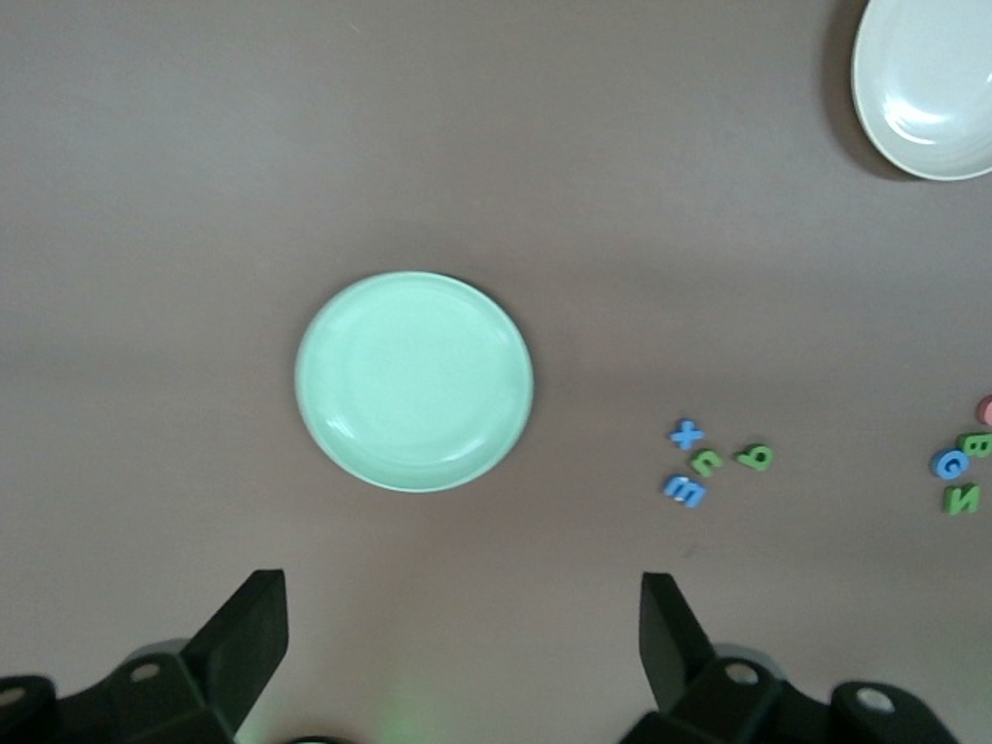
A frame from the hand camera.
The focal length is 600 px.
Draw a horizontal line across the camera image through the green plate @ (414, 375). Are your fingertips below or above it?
Below.
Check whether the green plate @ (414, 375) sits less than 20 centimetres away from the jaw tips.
No.
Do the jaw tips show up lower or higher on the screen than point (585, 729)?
Higher.
